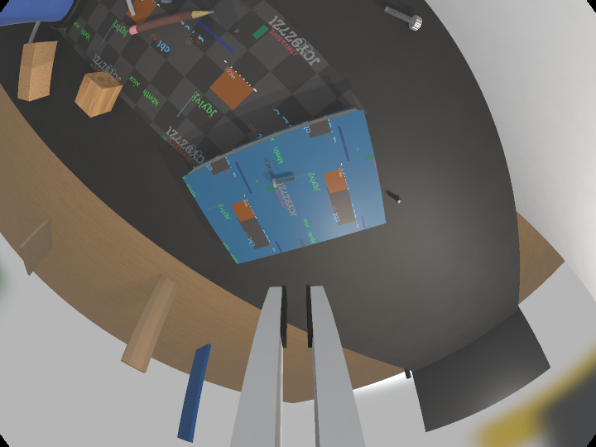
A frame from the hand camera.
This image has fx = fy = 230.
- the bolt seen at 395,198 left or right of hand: right
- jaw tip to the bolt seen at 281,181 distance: 13.7 cm
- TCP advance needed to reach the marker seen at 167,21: 16.9 cm
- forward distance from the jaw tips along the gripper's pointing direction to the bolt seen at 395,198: 16.9 cm
